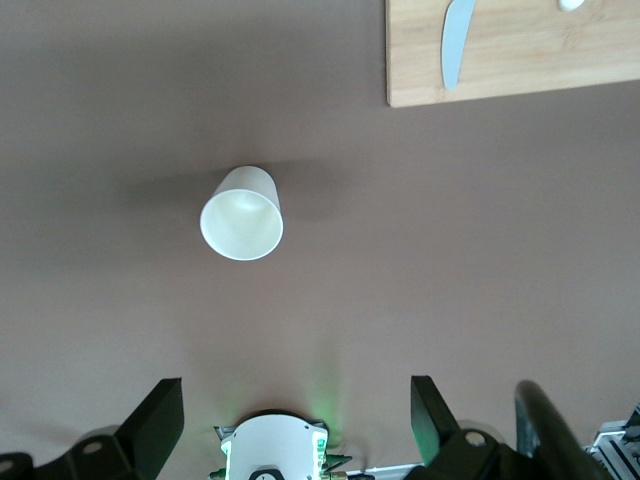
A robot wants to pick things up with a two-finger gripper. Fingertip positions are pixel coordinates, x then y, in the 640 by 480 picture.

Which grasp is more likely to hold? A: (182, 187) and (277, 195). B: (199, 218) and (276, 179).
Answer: B

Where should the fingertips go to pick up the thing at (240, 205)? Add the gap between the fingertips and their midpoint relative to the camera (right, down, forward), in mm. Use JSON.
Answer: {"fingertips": [[200, 198], [289, 218]], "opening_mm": 90, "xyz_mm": [-77, -34, 391]}

